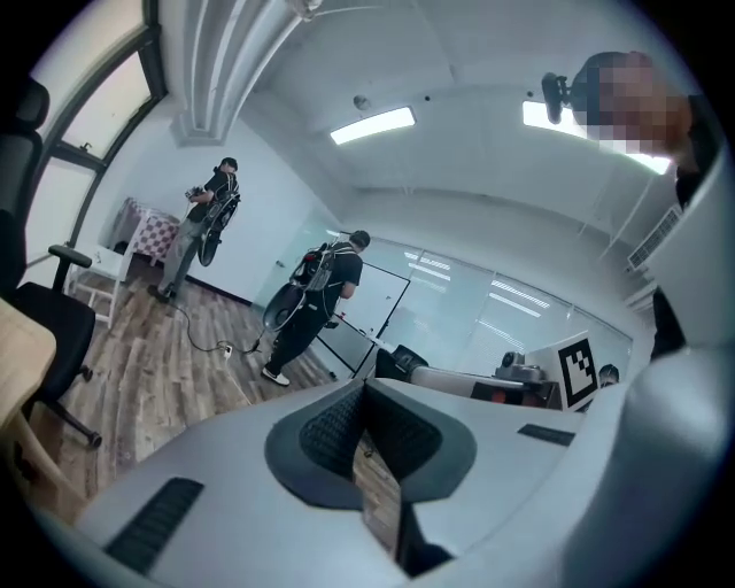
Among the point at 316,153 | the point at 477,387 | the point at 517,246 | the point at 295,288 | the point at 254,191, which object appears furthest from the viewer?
the point at 316,153

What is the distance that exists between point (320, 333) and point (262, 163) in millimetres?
2932

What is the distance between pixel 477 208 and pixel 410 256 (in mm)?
1354

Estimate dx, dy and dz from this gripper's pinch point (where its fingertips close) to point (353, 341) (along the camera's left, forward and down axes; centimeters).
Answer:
(12.7, 210.7, 56.6)

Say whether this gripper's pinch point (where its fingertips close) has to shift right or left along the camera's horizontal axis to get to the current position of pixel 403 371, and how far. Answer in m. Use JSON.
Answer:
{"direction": "right", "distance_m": 0.293}

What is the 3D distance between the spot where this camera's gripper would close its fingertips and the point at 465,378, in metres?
0.09

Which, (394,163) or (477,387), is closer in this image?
(477,387)

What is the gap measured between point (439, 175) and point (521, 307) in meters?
2.25

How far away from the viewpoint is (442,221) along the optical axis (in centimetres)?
254.7

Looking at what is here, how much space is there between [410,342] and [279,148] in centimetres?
372.9

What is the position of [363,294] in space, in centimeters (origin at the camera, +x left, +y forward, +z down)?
(-1.6, 240.4, 0.4)

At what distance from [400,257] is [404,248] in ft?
0.61

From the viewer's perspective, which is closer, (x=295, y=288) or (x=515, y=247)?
(x=295, y=288)

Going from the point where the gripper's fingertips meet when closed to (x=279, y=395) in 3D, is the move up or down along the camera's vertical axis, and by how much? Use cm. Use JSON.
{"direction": "down", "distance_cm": 88.8}

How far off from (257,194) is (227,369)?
2.64 metres

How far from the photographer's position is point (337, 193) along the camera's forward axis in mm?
3437

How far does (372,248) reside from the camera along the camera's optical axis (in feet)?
10.31

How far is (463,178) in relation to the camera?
2097mm

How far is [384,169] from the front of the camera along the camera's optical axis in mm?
2794

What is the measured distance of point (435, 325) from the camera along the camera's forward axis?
211.8cm

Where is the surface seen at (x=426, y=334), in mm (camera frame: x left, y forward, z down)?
(-832, 2136, 525)

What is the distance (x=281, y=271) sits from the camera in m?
3.12

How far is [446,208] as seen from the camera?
258.4 centimetres

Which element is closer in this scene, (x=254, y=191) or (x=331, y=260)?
(x=331, y=260)

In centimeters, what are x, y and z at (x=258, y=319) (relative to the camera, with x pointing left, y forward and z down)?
(178.5, 273.2, 44.3)

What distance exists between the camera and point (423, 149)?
2.01 meters

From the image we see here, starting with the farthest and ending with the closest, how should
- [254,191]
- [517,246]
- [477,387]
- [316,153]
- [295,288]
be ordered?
1. [316,153]
2. [254,191]
3. [517,246]
4. [295,288]
5. [477,387]
